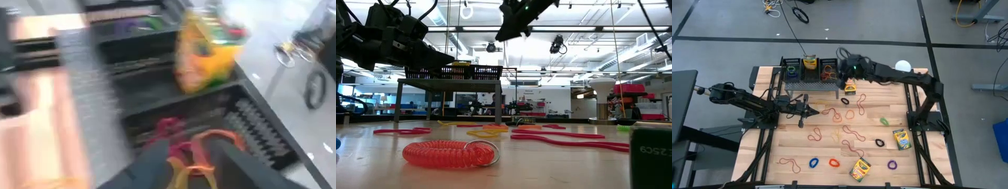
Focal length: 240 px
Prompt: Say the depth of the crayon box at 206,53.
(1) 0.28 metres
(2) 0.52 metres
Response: (1)

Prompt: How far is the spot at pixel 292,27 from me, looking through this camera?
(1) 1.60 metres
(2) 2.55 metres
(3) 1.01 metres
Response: (2)

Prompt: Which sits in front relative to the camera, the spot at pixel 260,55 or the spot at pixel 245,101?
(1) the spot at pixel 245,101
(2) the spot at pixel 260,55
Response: (1)

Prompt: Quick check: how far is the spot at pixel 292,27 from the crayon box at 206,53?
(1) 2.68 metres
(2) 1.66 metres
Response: (1)

